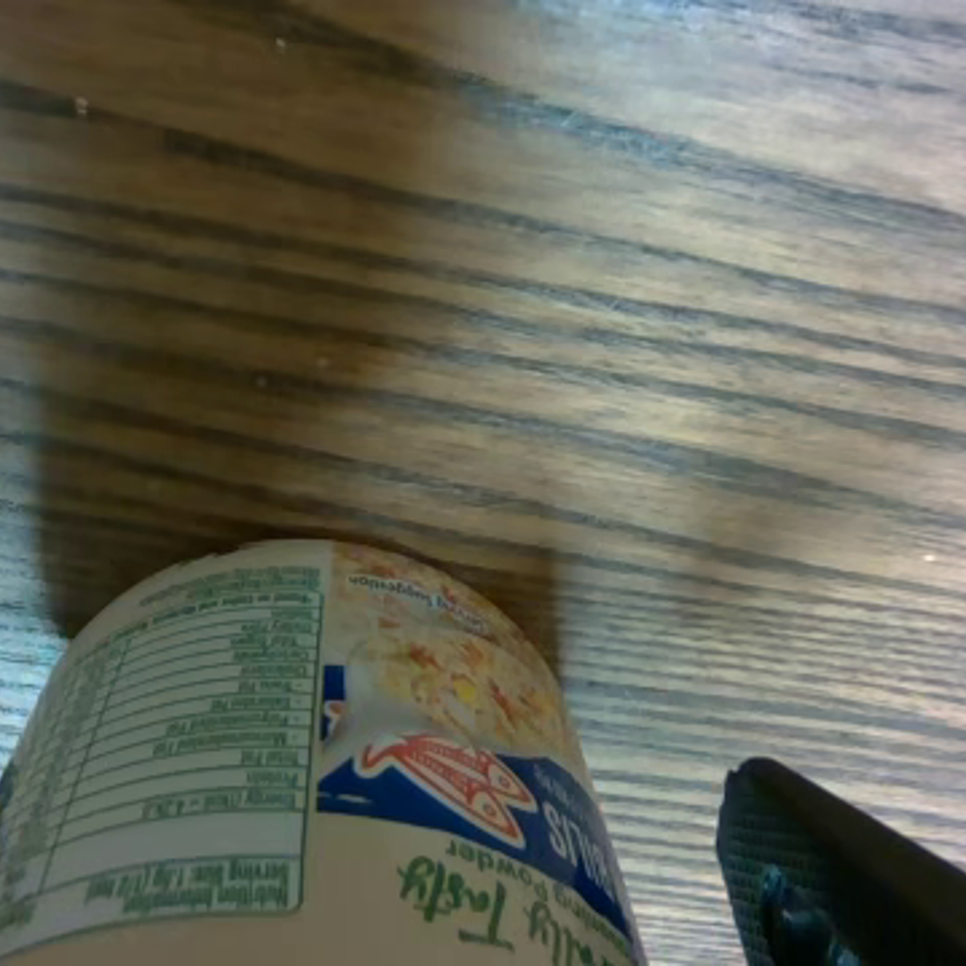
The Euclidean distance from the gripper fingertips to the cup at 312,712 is 27 millimetres.
